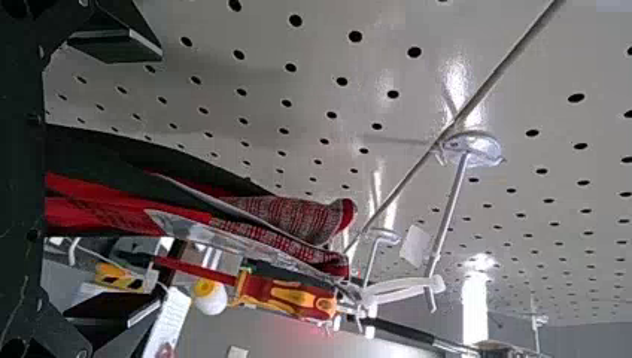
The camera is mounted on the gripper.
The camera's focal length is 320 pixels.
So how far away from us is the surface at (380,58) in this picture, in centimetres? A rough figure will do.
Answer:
16
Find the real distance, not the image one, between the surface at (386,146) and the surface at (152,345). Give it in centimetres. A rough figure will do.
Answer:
115
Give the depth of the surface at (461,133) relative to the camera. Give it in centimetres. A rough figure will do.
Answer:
19
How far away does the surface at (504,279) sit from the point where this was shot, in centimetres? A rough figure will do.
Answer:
40
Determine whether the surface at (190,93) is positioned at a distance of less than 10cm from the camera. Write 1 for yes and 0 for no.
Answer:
0
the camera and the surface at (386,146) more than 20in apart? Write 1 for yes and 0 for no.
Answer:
0
